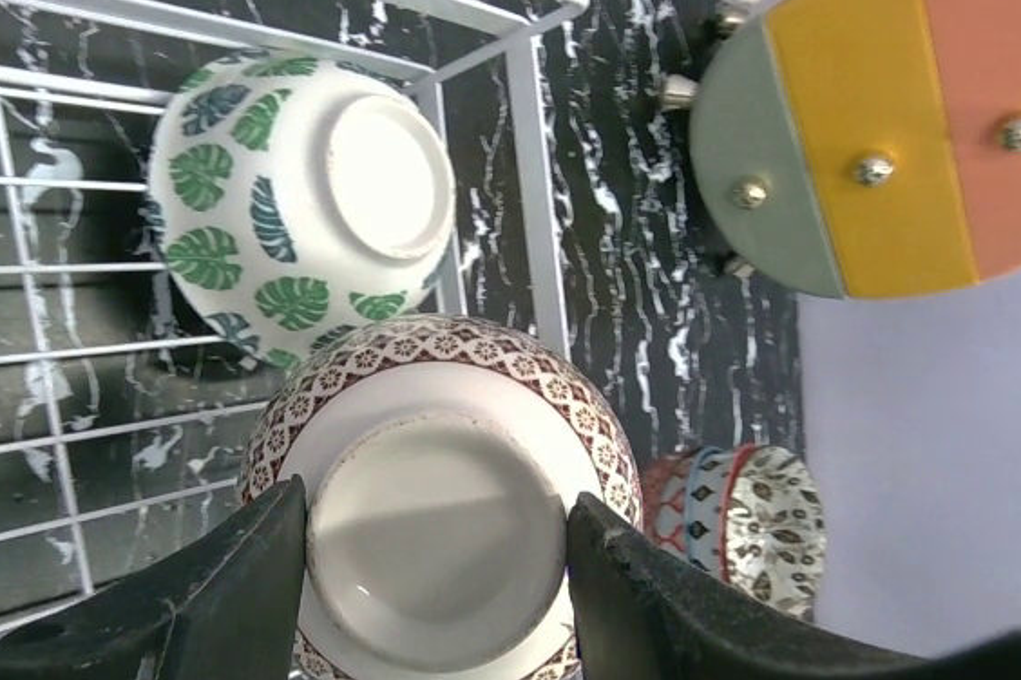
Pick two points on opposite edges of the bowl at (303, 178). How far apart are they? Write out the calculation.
Physical size ≈ 10.1 cm
Edge pixels: (165, 257), (432, 128)
Size in pixels = √((432 - 165)² + (257 - 128)²) = 297 px
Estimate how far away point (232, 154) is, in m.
0.22
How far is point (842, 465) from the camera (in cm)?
74.8
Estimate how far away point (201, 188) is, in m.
0.22
